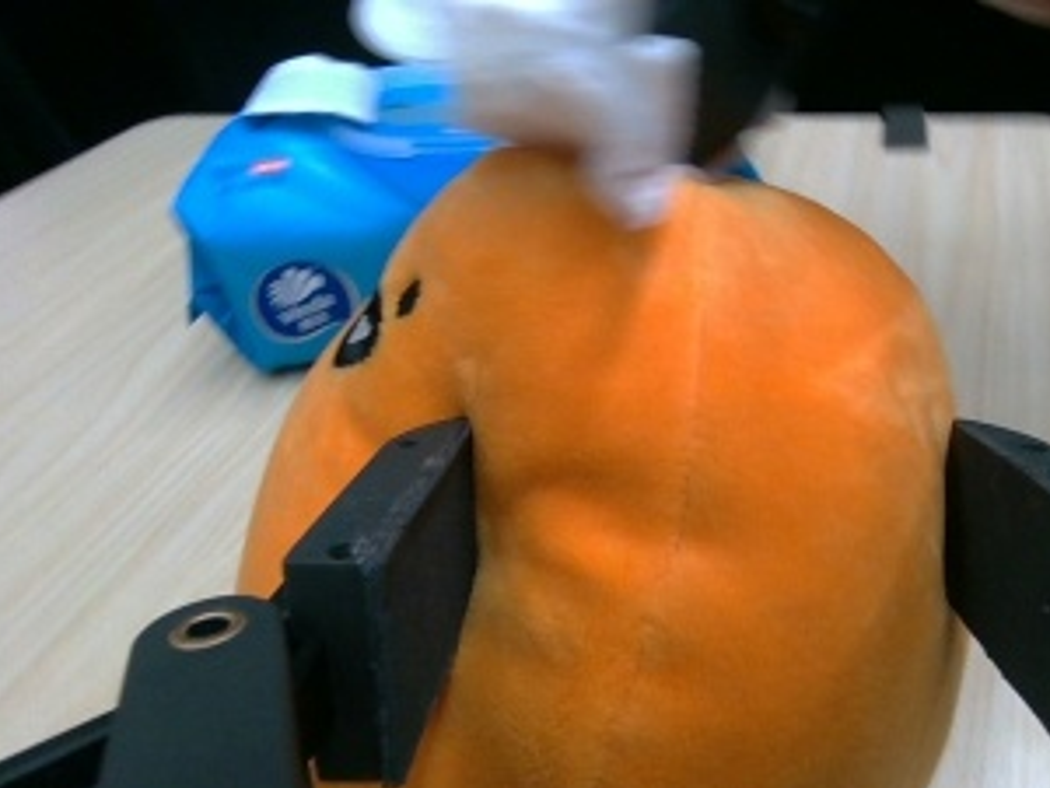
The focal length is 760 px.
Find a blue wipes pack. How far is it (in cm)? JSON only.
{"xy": [327, 166], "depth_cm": 25.5}
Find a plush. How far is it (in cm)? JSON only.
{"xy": [687, 369], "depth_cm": 7.7}
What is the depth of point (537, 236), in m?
0.085
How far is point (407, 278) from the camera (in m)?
0.095
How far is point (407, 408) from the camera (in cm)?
9.2
